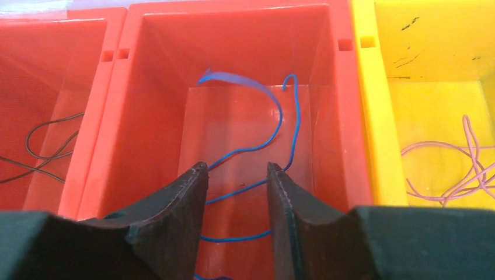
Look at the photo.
Operator: Please find the distance between the red bin located at (x=145, y=87) and the gripper's fingertips. Use millimetres. A rough figure will do. Don't use digits.
Robot: Seventy millimetres
